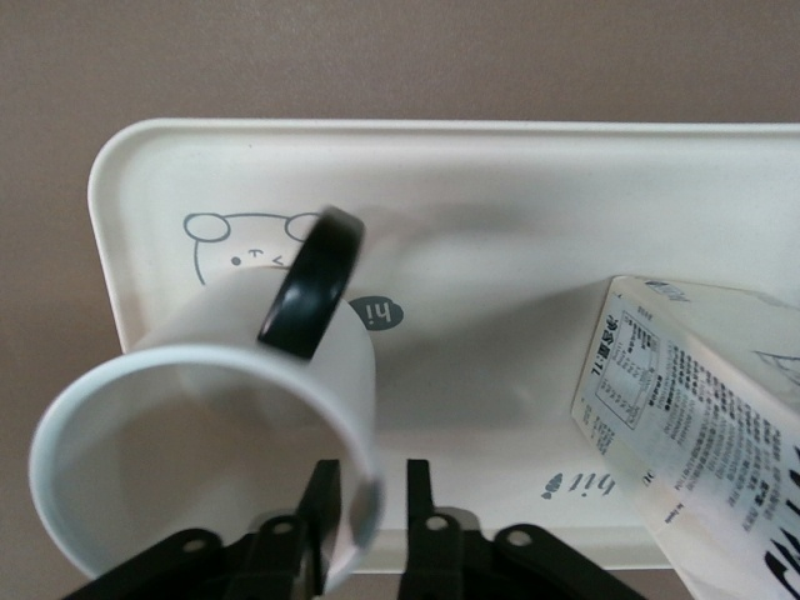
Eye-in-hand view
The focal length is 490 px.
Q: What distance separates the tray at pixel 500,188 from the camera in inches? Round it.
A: 8 inches
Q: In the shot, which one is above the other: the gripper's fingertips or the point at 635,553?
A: the gripper's fingertips
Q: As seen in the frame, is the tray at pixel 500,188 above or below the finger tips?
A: above
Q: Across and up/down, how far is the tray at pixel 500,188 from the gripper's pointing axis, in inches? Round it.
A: right by 2 inches; up by 4 inches
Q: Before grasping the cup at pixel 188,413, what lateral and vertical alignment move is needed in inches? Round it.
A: left by 3 inches; up by 0 inches
